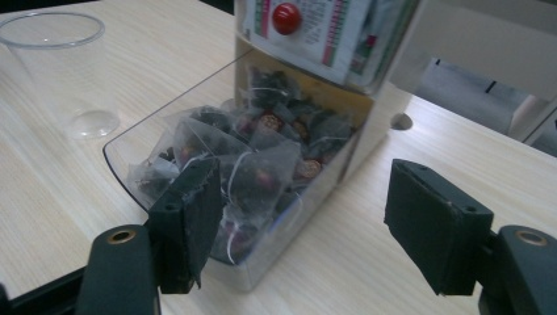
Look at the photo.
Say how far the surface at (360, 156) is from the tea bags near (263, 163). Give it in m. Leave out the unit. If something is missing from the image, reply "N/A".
0.112
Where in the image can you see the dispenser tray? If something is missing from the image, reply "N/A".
(124, 154)
